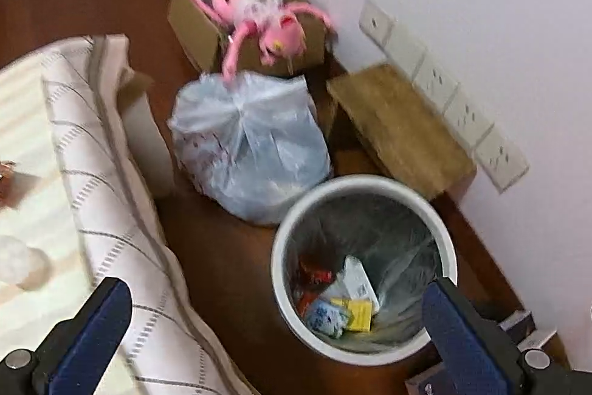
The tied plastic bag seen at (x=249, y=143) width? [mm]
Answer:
278 mm
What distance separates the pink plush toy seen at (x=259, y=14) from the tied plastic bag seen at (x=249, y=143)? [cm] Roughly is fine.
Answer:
27 cm
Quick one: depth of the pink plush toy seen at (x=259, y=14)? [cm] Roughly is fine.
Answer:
73 cm
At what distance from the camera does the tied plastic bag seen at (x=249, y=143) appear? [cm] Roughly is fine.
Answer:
73 cm
